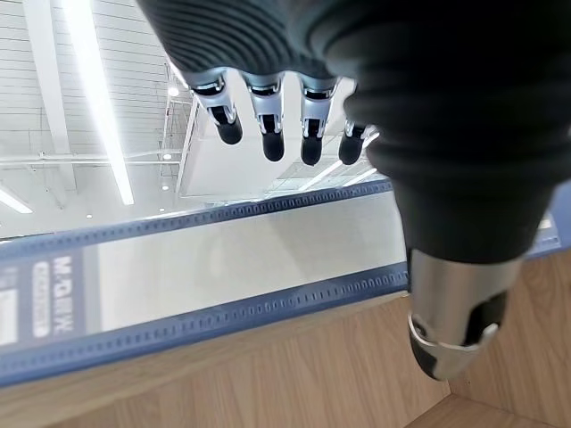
- What distance is pixel (212,212) from the camera at? Measure in centimeters. Round it. Use a full sentence.
- Pixel (212,212) appears at a camera distance of 8 cm.
- Pixel (289,245) is how far from the camera? Measure in centimeters. Round it. Use a full sentence.
- Relative to the camera, pixel (289,245) sits at a depth of 8 cm.
- What distance is there between pixel (383,185) and pixel (289,245)? Measure in centimeters. Round it. Use a full sentence.
- The direct distance between pixel (383,185) and pixel (289,245) works out to 4 cm.
- Which of pixel (432,261) or pixel (383,185) is the shorter distance from the camera? Use a full sentence.
- For pixel (432,261) versus pixel (383,185), closer to the camera is pixel (432,261).
- How do pixel (287,355) and pixel (333,235) compare, which is closer to the camera? Use a full sentence.
- Comparing pixel (287,355) with pixel (333,235), the nearer to the camera is pixel (333,235).
- distance camera pixel (194,242)
Measure in centimeters. Round it. Use a full sentence.
- The picture puts pixel (194,242) at a depth of 8 cm.
- how far apart pixel (194,242) and pixel (432,261)
Measure in centimeters. Round it. Use a full sentence.
- Between pixel (194,242) and pixel (432,261), the distance is 6 cm.
